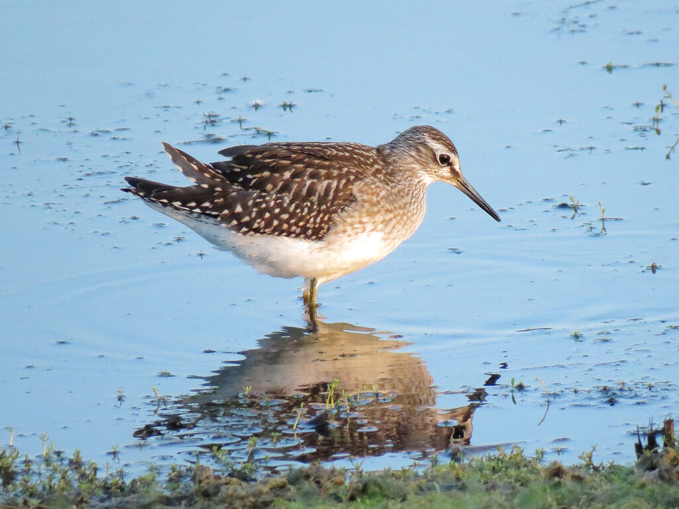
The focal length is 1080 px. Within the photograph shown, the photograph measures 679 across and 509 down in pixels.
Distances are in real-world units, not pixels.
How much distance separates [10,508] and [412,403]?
2.72m

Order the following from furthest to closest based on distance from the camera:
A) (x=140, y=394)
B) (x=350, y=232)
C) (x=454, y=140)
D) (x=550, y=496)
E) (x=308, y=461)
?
(x=454, y=140) → (x=350, y=232) → (x=140, y=394) → (x=308, y=461) → (x=550, y=496)

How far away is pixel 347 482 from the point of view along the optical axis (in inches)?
212

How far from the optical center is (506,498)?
486cm

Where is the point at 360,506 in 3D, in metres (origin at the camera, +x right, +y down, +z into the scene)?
(0.09, 1.14, 4.86)

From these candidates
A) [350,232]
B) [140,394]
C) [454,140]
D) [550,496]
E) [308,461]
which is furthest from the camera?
[454,140]

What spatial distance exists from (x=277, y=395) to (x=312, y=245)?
168 cm

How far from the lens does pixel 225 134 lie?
1138cm

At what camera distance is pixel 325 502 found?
4938mm

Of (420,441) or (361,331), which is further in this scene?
(361,331)

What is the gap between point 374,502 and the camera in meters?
4.90

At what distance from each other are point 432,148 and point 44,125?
476 centimetres

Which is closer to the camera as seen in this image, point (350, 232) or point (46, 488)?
point (46, 488)

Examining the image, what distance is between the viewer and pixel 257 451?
609 cm

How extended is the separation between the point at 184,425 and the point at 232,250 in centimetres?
223

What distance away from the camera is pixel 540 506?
4727 mm

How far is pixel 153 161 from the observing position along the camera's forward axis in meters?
10.9

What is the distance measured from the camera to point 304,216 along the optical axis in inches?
328

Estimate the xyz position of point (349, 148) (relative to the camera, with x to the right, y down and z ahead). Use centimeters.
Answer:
(8, -86, 877)

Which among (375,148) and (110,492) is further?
(375,148)

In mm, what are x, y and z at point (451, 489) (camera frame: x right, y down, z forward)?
(526, 1107, 5070)

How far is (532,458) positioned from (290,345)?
2.69 m

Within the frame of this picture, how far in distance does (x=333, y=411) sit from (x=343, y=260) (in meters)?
1.99
